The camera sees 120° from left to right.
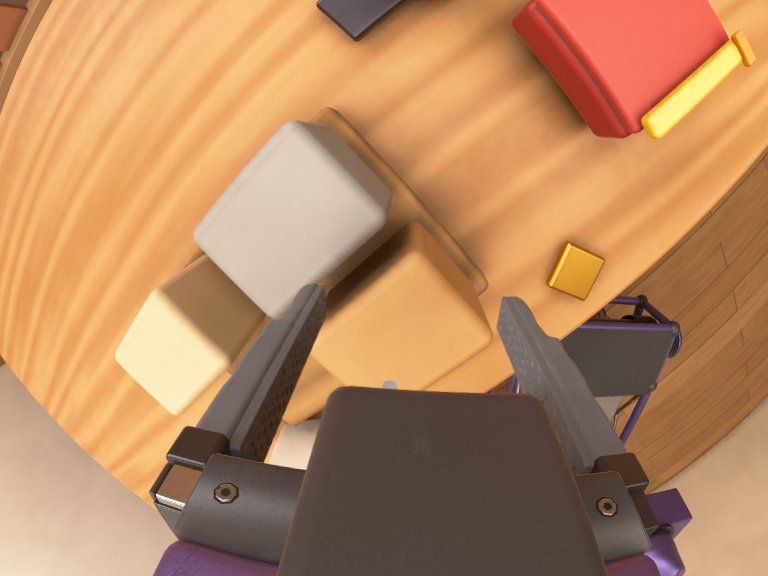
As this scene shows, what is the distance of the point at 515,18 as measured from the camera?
20.8cm

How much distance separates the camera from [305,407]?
1.188 ft

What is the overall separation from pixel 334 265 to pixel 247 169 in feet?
0.24

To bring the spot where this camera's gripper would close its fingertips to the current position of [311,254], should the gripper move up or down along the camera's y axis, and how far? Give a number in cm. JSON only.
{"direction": "up", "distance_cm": 2.7}

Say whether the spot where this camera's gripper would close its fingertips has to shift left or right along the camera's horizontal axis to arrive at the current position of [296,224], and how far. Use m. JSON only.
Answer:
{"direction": "left", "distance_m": 0.061}

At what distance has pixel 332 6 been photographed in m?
0.23

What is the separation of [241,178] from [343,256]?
0.07 metres

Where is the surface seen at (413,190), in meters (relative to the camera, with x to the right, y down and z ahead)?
(0.025, -0.083, 0.304)

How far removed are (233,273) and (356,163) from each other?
104mm

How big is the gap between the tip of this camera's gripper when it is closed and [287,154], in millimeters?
103

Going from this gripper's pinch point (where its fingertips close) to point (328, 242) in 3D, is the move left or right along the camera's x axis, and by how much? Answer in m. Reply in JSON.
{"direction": "left", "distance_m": 0.044}

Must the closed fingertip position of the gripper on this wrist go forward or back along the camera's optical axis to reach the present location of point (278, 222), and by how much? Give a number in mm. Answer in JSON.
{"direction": "forward", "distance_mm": 27}

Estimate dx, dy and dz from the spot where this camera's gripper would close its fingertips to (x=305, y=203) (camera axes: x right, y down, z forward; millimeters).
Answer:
(-56, -54, 23)

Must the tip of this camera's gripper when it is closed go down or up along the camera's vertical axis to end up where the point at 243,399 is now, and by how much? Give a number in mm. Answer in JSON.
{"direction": "down", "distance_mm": 21}

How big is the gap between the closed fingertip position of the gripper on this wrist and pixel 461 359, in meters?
0.07

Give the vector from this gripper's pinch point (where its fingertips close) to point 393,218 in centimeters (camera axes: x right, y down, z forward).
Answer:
(-0.6, -6.3, 11.4)

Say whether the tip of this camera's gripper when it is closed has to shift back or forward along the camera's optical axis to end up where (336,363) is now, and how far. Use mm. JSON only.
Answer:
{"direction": "forward", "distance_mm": 61}

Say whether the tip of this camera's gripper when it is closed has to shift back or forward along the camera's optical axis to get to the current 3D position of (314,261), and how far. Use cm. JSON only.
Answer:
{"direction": "forward", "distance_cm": 3.5}

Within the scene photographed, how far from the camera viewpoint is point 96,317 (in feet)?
1.25

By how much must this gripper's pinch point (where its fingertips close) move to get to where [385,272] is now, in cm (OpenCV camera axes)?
(-1.3, -1.8, 4.2)
